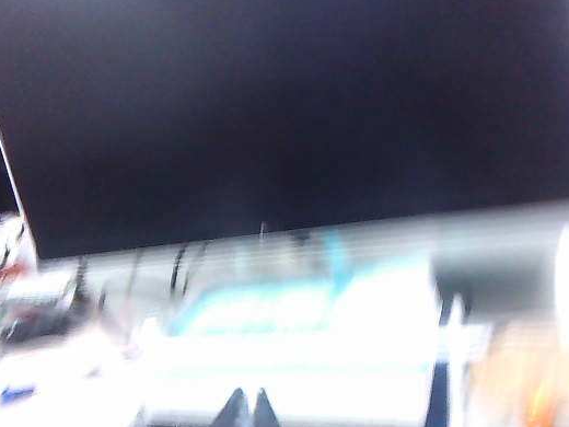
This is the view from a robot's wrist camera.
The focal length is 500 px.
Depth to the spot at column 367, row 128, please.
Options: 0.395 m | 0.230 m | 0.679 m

0.395 m

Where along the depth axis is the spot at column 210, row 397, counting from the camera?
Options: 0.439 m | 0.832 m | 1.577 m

0.439 m

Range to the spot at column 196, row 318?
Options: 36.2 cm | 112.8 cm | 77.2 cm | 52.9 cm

52.9 cm

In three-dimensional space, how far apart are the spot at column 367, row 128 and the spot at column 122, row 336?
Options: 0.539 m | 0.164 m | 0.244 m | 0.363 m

0.539 m

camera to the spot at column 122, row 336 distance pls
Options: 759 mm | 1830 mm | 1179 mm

759 mm

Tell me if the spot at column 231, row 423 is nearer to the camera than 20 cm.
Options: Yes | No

Yes

